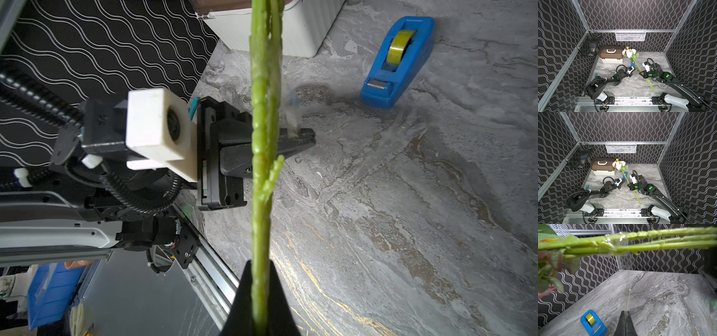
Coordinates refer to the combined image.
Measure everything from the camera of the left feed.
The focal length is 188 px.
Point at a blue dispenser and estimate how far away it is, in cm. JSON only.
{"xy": [396, 58], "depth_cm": 27.9}
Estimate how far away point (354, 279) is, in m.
0.273
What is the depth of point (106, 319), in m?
0.565
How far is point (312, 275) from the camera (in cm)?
30.4
